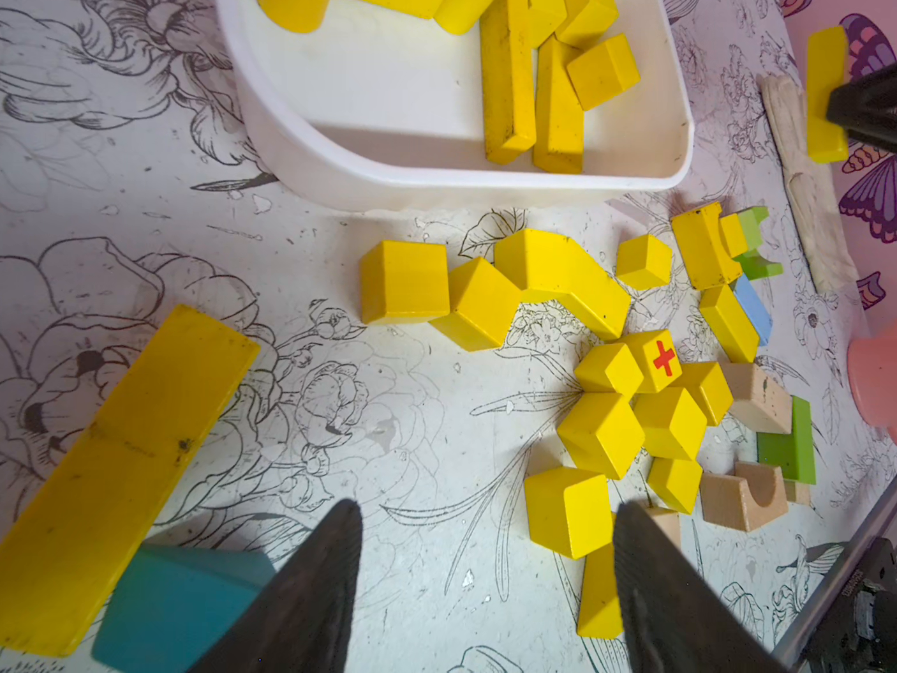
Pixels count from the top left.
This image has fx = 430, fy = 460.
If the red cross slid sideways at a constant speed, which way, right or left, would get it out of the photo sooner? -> Right.
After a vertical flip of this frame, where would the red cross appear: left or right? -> Right.
